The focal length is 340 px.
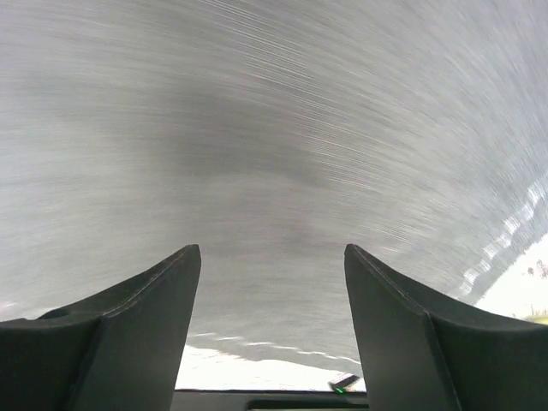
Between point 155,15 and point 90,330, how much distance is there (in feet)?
0.421

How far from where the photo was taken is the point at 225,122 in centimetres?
16.5

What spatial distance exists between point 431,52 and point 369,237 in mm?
108

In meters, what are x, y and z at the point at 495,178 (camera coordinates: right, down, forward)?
(0.125, -0.017, 0.189)

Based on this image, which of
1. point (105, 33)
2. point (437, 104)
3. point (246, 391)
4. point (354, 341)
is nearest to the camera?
point (105, 33)

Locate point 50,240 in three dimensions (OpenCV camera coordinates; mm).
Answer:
(-138, 19, 205)

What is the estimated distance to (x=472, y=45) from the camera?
0.488 feet

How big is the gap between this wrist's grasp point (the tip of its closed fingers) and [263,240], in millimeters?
61

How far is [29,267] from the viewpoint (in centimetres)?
21.8

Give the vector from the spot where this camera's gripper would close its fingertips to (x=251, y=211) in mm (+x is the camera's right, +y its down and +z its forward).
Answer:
(-12, -18, 48)

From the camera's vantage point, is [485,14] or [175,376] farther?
[485,14]

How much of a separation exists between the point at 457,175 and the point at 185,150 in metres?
0.149

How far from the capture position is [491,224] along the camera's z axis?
208 millimetres

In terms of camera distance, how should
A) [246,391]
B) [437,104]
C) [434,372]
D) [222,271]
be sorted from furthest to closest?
[246,391] → [222,271] → [437,104] → [434,372]

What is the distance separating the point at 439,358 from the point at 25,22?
0.188m

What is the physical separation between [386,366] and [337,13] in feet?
0.443

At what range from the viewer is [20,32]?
0.463 feet

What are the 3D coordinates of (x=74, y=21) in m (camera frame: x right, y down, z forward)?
(-0.083, -0.078, 0.139)

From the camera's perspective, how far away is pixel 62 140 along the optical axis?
169 mm

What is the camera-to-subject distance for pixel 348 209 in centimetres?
19.8

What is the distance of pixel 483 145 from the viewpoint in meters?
0.177

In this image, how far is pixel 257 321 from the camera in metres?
0.256

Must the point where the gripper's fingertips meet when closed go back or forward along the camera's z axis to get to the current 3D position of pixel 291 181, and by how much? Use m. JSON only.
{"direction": "forward", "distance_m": 0.037}

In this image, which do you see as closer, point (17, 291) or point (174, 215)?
point (174, 215)

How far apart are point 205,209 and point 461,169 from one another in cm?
14.5

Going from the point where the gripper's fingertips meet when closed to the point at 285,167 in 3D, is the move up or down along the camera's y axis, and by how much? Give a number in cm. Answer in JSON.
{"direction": "up", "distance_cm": 4.2}

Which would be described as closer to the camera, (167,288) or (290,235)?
(167,288)
